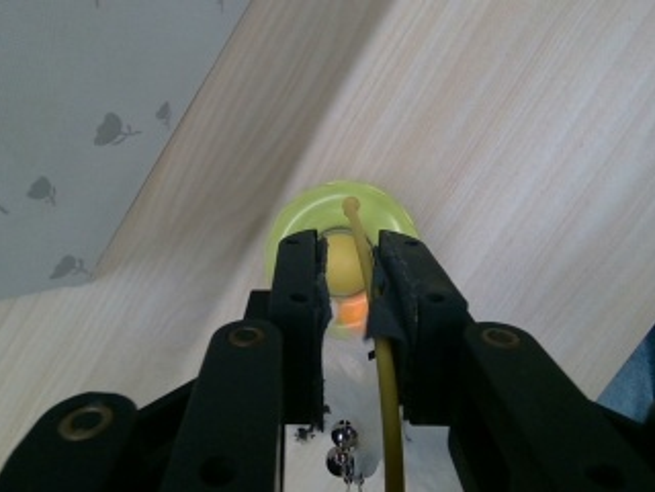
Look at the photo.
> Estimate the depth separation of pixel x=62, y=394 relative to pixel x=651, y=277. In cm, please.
Approximately 4.4 centimetres.
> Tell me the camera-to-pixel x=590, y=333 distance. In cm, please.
Approximately 28.0 centimetres.
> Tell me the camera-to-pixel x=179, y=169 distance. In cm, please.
Approximately 29.7 centimetres.
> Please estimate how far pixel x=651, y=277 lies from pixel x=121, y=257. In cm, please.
Approximately 34.2 centimetres.
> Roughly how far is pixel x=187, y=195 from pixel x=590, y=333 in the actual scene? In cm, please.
Approximately 27.3 centimetres.
